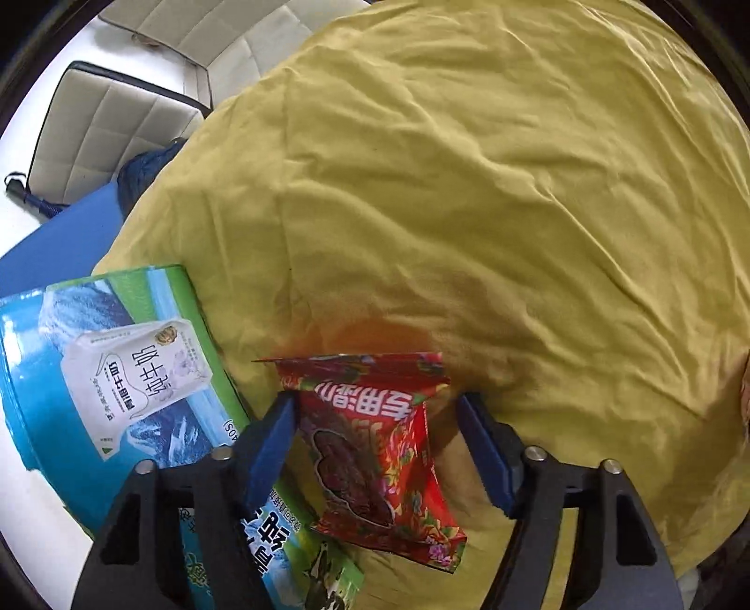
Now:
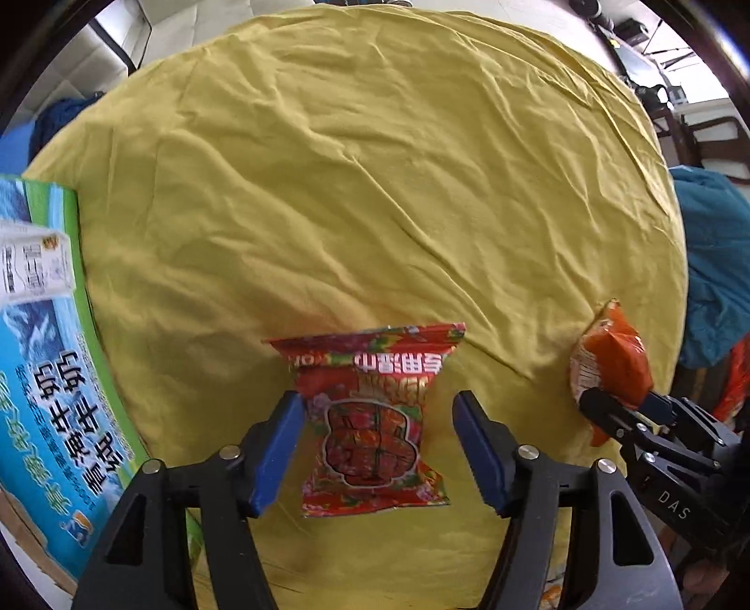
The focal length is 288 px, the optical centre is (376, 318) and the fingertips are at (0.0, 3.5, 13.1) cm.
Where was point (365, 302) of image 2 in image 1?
[571, 368]
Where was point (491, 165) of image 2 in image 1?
[675, 177]
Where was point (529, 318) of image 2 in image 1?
[713, 356]
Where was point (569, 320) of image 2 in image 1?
[741, 347]
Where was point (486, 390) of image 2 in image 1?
[667, 440]
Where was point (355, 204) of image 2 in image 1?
[558, 254]
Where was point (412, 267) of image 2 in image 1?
[620, 323]
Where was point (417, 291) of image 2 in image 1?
[623, 348]
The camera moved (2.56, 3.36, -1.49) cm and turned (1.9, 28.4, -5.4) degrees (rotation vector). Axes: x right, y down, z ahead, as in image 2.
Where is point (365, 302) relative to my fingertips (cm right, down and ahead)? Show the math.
In image 1: (571, 368)
Lens distortion: too large to triangulate
Depth ≈ 12.5 cm
Right of the camera = (x − centre x) × depth / focal length = (365 − 376) × 12.5 / 288 = -0.5 cm
Down from the camera = (y − centre y) × depth / focal length = (302 − 318) × 12.5 / 288 = -0.7 cm
Offset = (right, down, depth) − fingertips = (-0.5, -0.7, 12.5) − (0.0, 3.5, 13.1) = (-0.5, -4.2, -0.6) cm
Is that point where the fingertips would close? no
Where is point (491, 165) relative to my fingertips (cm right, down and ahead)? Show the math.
In image 1: (675, 177)
Lens distortion: large, but it mostly cancels out here
Corrected for the turn = (675, 177) rotated by (-1.9, -28.4, 5.4) degrees = (473, 240)
Parallax in y = 240 − 165 = 75 px
Pixels from centre = 240 − 318 = -78 px
Depth = (focal length × move down − pixels from centre × move ahead) / parallax = (288 × 3.36 − (-78) × (-1.49)) / 75 = (967.68 − 116.22) / 75 = 851.46 / 75 = 11.4 cm
Right of the camera ≈ 5.5 cm
Down from the camera ≈ -7.2 cm
Offset = (right, down, depth) − fingertips = (5.5, -7.2, 11.4) − (0.0, 3.5, 13.1) = (5.5, -10.7, -1.7) cm
Is that point where the fingertips would close? no
